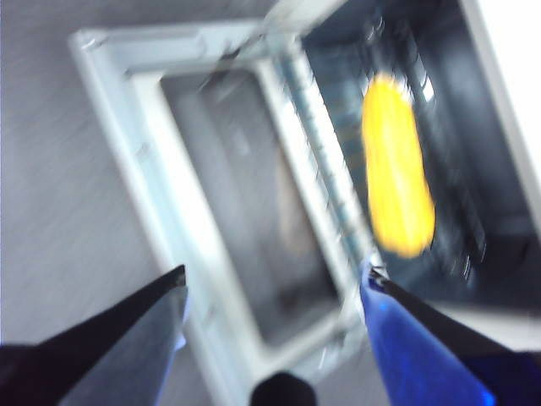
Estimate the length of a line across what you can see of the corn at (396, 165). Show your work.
Physical span ≈ 4.0 cm
Edges: (367, 171), (422, 160)
Span in the image = √((422 − 367)² + (171 − 160)²) = 56 px
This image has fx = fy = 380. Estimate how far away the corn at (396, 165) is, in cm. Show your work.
Depth = focal length × physical span ÷ span in the image = 380 × 4.0 ÷ 56 = 27.1 cm
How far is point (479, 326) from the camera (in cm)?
26.7
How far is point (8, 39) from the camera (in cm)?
25.0
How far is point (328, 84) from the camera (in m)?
0.348
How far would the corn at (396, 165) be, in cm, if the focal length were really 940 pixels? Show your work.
Depth = focal length × physical span ÷ span in the image = 940 × 4.0 ÷ 56 = 67.1 cm
